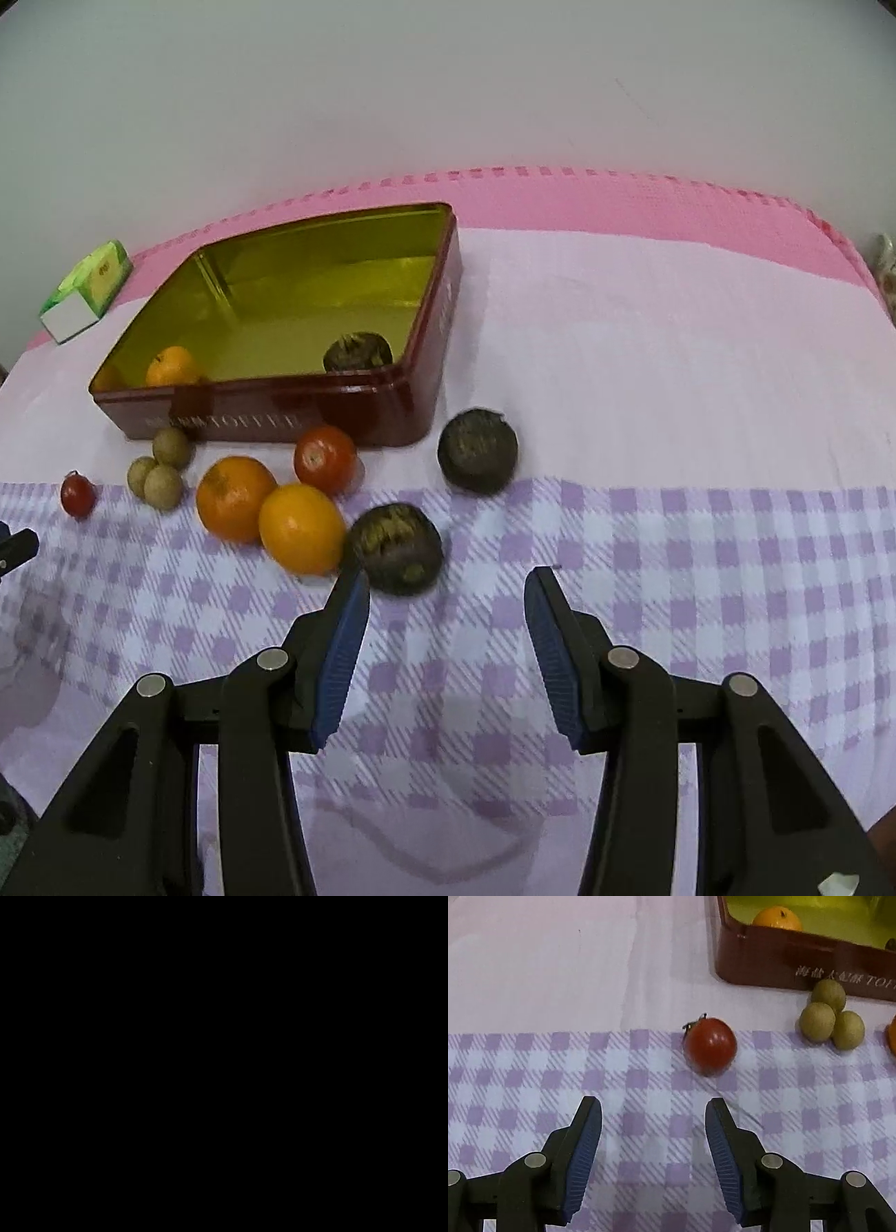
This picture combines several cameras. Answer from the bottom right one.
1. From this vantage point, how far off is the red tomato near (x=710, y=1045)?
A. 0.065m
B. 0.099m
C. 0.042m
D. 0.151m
D.
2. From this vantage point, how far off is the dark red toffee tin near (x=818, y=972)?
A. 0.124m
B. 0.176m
B.
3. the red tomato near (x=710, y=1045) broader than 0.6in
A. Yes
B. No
A.
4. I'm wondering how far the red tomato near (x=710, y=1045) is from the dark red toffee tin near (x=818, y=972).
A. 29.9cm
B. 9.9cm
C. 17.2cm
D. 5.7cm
B.
